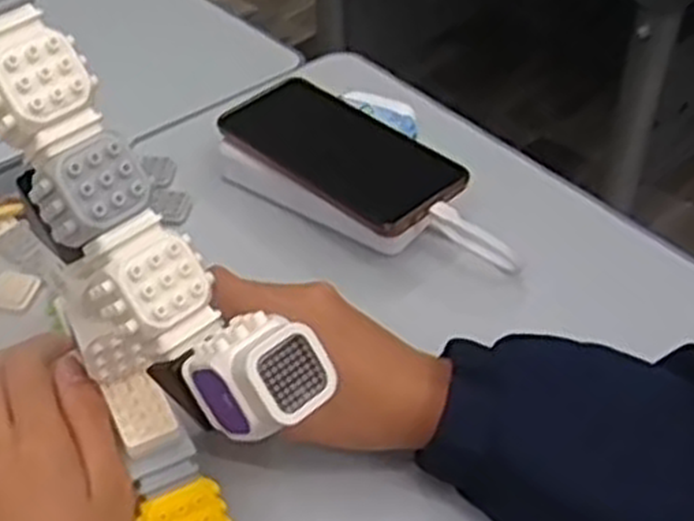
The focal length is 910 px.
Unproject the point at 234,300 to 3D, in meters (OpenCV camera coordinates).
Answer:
(-0.052, 0.018, 0.413)

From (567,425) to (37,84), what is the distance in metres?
0.276

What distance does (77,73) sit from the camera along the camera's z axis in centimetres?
30.7

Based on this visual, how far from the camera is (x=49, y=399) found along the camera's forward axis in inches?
14.33

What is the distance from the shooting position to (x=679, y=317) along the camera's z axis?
58.8cm

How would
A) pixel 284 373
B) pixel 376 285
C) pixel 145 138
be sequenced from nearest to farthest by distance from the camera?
pixel 284 373 < pixel 376 285 < pixel 145 138

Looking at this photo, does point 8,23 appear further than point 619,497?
No

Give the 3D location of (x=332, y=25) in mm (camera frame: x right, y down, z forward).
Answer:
(-25, -371, 1457)

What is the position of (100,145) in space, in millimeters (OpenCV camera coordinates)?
(-84, -39, 306)

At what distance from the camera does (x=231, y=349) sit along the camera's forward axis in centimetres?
28.2

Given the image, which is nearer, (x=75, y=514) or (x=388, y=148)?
(x=75, y=514)

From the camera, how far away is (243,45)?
777 mm

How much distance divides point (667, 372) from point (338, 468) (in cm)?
16.3

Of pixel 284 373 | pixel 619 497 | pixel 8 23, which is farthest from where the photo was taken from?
pixel 619 497

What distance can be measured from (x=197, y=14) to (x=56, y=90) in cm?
55.3

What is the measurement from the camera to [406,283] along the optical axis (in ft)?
1.820

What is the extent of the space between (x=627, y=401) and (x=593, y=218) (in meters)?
0.203

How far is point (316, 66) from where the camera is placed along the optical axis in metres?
0.724

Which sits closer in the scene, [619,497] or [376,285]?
[619,497]

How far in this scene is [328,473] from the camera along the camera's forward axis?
0.450m

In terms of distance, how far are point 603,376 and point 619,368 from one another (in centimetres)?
1.1

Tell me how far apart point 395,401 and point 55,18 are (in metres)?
0.593

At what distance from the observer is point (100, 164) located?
30.5 cm
